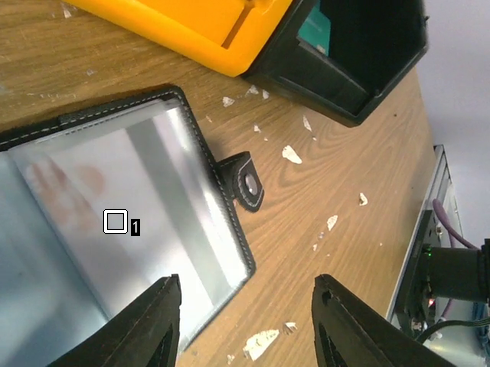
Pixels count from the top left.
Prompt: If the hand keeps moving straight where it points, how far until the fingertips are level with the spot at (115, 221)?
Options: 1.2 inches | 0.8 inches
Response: 0.8 inches

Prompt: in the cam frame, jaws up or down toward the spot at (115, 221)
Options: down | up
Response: up

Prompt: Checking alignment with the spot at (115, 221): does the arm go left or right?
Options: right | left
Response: left

